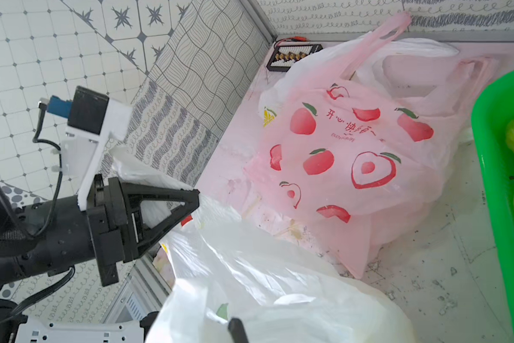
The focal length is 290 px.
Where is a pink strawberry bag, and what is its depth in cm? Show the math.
Location: (349, 162)
Edge pixels: (295, 87), (445, 180)
Span in pixels = √((445 - 295)² + (180 - 87)²) = 176 px
True span ≈ 31.1 cm
Distance from the camera = focal length · true span / span in pixels = 290 · 31.1 / 176 = 51.2 cm
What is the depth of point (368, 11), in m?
0.627
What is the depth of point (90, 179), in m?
0.234
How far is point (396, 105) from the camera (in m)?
0.451
